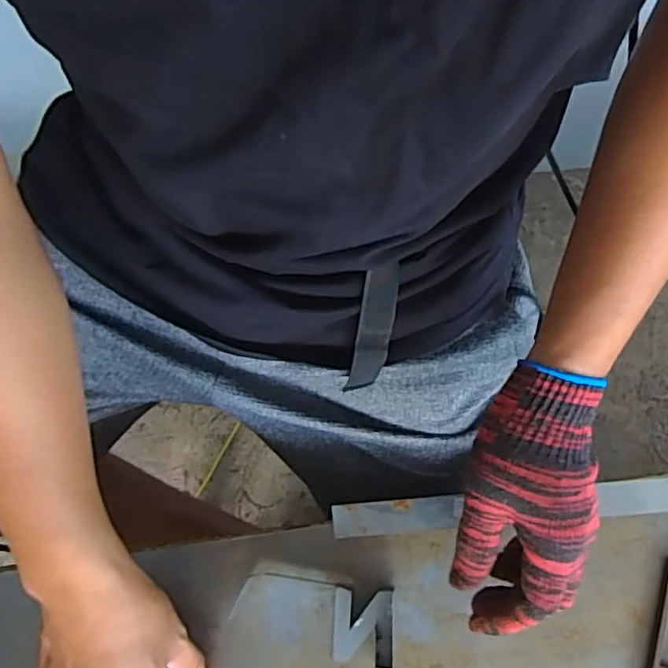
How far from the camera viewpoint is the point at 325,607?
0.456 metres

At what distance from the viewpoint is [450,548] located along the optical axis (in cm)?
46.0

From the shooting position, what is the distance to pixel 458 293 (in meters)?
0.454

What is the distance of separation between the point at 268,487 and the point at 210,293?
33.81 inches

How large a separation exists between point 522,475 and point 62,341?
0.891ft

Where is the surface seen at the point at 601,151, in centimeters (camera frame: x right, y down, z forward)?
(16.1, -10.9, 37.3)

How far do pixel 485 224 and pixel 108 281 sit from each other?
0.933ft

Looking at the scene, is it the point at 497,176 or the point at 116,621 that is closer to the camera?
the point at 116,621

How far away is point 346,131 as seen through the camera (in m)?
0.309

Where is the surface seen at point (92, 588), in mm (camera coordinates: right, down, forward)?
(-140, 149, 365)

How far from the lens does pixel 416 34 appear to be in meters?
0.251

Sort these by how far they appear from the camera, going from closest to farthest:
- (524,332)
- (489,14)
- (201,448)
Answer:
(489,14) → (524,332) → (201,448)

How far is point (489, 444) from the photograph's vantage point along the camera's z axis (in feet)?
1.133

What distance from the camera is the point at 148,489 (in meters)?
0.666

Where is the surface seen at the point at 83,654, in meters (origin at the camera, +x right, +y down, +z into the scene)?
(-0.146, 0.189, 0.363)

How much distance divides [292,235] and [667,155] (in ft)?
0.687

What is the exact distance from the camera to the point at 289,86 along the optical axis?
0.966 feet

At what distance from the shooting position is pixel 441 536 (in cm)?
46.4

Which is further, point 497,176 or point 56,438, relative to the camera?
point 497,176

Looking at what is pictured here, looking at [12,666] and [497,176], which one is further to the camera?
[12,666]

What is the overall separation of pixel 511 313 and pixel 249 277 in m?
0.196

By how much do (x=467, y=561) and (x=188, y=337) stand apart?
26.8 centimetres

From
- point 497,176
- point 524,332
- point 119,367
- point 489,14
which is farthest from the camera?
point 119,367
